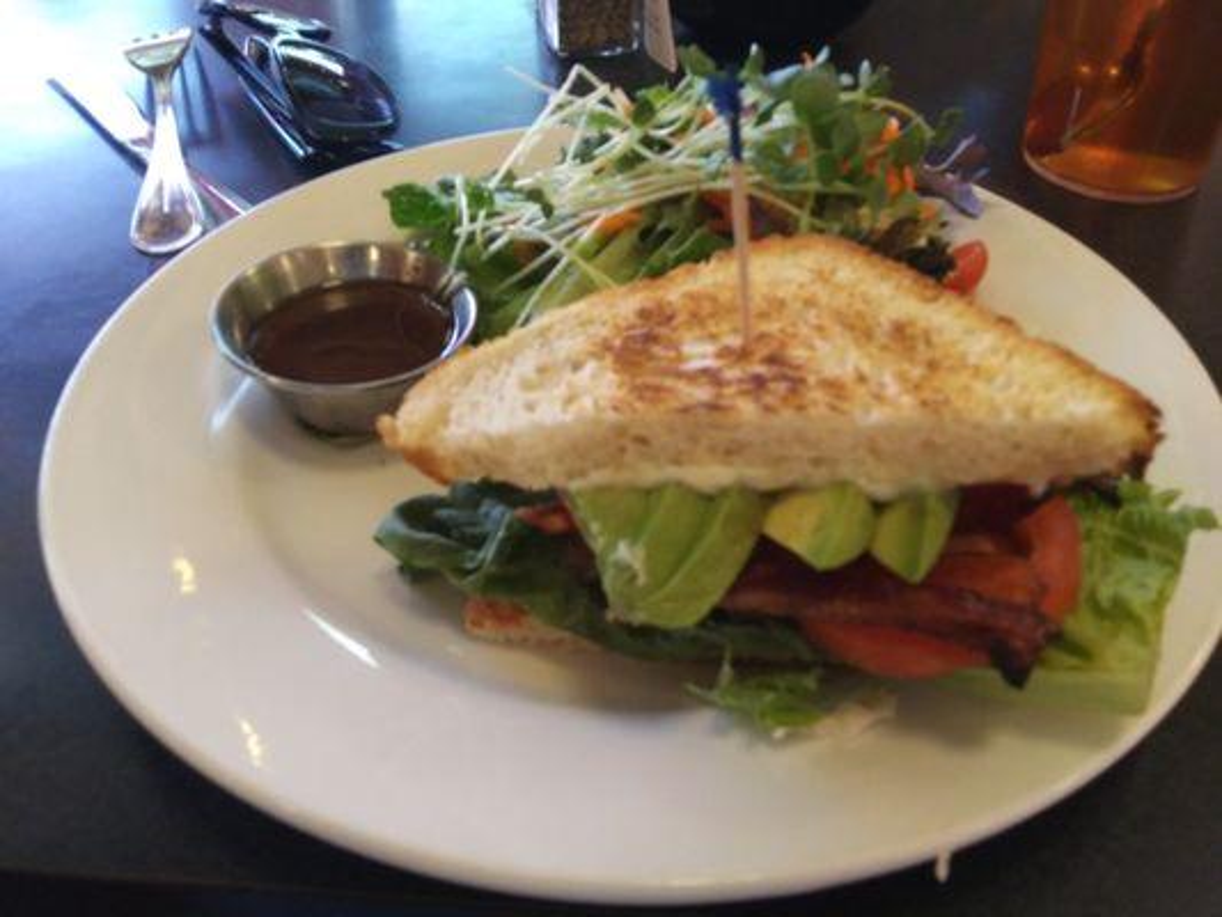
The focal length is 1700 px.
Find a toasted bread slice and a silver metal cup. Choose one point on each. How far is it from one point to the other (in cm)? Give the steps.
Toasted bread slice: at (771, 395), depth ≈ 33.9 cm
Silver metal cup: at (333, 273), depth ≈ 44.7 cm
Difference in the image plane ≈ 11.1 cm
Depth difference = 44.7 - 33.9 = 10.8 cm
Total distance = sqrt(difference in the image plane^2 + depth difference^2) = sqrt(11.1^2 + 10.8^2) = 15.5 cm
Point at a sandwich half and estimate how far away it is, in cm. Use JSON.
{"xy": [799, 484], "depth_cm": 33.9}
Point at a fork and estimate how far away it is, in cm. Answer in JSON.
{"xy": [166, 159], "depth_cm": 51.2}
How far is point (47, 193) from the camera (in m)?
0.523
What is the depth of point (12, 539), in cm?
38.5
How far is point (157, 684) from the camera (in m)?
0.330
